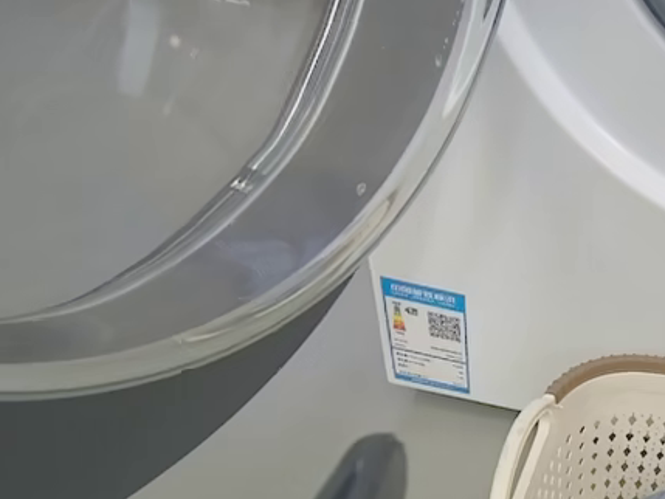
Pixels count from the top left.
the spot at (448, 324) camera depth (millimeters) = 549
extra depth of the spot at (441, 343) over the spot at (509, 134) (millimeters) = 134
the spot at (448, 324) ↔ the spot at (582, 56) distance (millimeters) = 226
